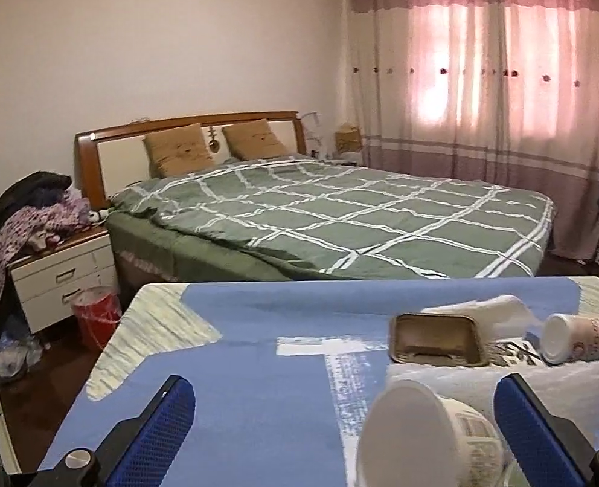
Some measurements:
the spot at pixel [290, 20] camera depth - 291 centimetres
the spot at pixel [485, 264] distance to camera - 95 centimetres
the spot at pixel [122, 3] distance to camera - 187 centimetres
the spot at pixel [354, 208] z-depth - 163 centimetres
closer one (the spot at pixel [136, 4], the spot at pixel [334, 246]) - the spot at pixel [334, 246]
